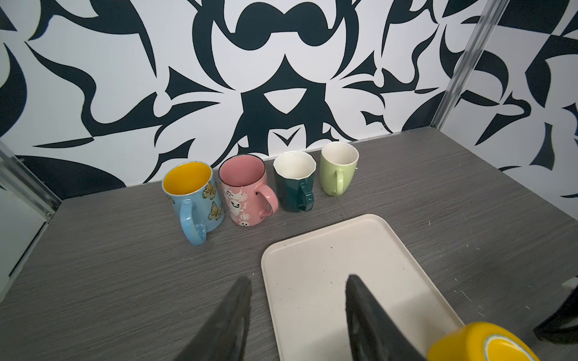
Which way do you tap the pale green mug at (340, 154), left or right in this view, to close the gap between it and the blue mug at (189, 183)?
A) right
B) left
B
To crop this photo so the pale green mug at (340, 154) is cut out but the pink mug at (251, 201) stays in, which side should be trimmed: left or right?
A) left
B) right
B
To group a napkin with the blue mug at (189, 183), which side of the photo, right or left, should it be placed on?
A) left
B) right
A
